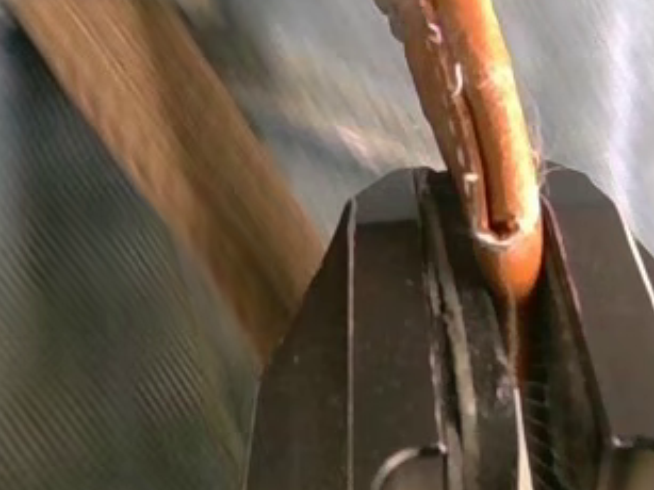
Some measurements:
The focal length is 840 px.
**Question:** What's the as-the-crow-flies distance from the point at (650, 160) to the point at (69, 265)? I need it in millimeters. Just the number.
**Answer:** 129

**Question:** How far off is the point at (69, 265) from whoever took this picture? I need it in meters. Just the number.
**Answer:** 0.107

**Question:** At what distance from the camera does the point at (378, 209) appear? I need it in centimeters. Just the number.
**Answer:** 7.6

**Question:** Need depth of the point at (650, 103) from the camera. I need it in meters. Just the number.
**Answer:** 0.184

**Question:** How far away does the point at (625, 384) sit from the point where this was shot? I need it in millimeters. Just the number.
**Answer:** 61

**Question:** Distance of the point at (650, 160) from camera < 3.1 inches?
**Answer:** Nope

